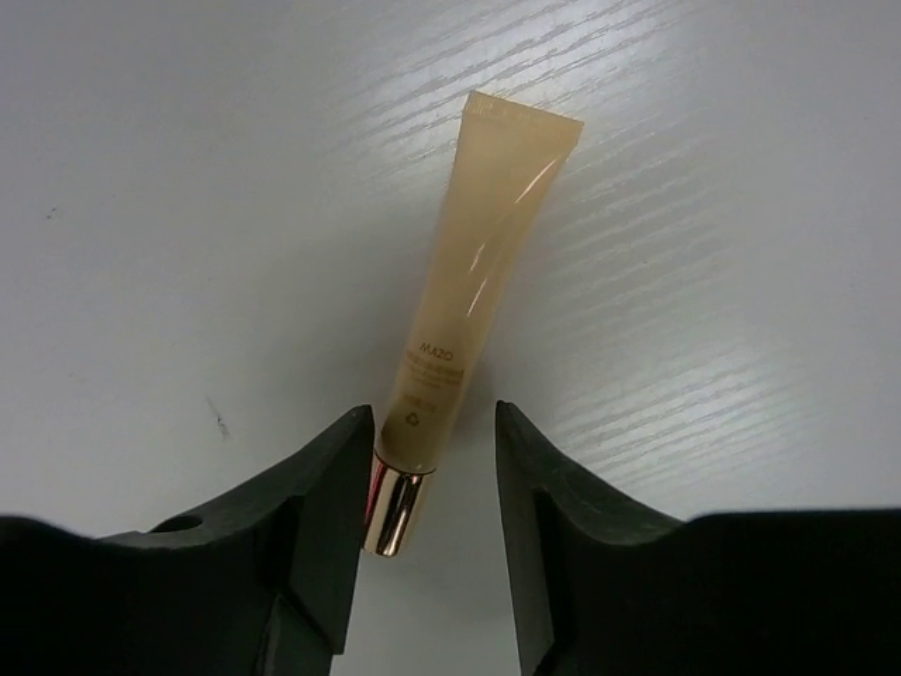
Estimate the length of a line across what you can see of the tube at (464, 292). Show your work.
Actual size ≈ 13.4 cm
Edges: (377, 554), (526, 107)
Size in the image = √((526 - 377)² + (554 - 107)²) = 471 px
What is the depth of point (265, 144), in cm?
15.8
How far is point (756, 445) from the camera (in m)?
0.177
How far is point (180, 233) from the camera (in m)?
0.166
